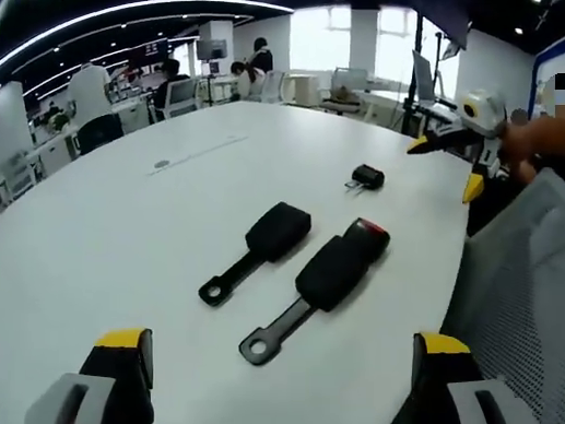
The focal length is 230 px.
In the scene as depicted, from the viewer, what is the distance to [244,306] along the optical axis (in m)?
0.21

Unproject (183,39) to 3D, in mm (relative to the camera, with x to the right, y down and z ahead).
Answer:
(-2559, -4537, 4389)

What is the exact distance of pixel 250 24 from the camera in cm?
433.2

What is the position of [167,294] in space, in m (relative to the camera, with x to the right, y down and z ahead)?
(-0.123, 0.087, 0.215)

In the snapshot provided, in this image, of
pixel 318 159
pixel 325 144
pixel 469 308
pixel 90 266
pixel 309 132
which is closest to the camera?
pixel 469 308

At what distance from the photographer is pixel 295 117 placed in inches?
31.98

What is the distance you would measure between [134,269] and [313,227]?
0.785 feet

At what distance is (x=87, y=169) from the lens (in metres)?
0.51

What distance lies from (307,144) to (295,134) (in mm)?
86

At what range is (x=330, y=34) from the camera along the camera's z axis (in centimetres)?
356.7

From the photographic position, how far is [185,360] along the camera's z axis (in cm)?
15.9

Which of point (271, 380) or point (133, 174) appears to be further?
point (133, 174)

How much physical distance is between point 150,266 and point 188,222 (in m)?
0.09

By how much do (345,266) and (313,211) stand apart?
0.435 ft

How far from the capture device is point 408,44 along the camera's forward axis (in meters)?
2.84

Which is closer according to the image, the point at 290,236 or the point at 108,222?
the point at 290,236

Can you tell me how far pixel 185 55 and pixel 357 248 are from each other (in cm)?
652.0

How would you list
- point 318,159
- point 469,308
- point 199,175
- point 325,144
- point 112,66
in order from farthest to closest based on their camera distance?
point 112,66
point 325,144
point 318,159
point 199,175
point 469,308

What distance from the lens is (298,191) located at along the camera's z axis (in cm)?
38.1

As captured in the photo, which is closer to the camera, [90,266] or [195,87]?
[90,266]

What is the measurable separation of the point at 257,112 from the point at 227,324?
34.70 inches

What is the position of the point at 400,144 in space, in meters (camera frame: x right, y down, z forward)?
(0.365, -0.211, 0.630)

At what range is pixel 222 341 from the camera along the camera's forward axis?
0.587 ft
